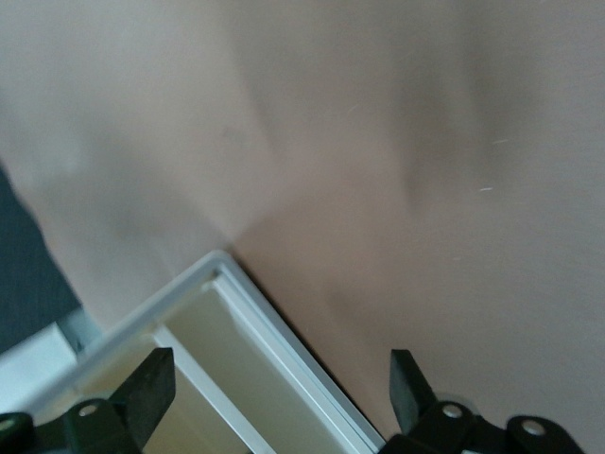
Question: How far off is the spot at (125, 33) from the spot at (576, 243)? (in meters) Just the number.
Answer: 0.327

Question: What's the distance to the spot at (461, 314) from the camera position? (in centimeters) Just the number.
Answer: 23.5

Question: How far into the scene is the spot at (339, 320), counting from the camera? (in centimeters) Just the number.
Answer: 30.0

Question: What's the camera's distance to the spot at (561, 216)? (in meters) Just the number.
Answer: 0.177

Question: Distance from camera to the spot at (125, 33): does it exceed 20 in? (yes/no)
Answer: no

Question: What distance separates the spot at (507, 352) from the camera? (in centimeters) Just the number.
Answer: 22.9

